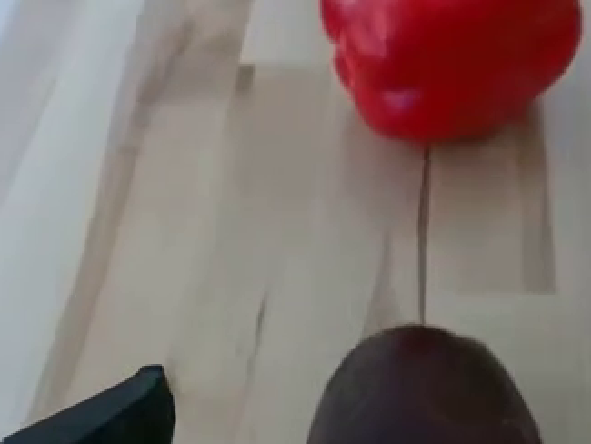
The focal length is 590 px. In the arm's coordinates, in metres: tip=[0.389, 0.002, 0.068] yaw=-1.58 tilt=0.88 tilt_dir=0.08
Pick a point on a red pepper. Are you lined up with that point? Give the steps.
Red pepper: at (455, 28)
Spot straight below the gripper: (402, 421)
Error right in the picture ≈ 0.023 m
Error up in the picture ≈ 0.122 m
Picture right, in the arm's axes = (cos(yaw), sin(yaw)) = (cos(-1.58), sin(-1.58)) = (-0.009, -1.000)
Picture up, in the arm's axes = (-sin(yaw), cos(yaw)) = (1.000, -0.009)
Move = error right * picture right + error up * picture up = 0.023 * (-0.009, -1.000) + 0.122 * (1.000, -0.009) = (0.122, -0.024) m
New position = tip + move = (0.389, 0.002) + (0.122, -0.024) = (0.511, -0.022) m
Distance to move = sqrt(0.122^2 + (-0.024)^2) = 0.124 m
Lined up (within 0.02 m)? 0.124 >= 0.02, so no
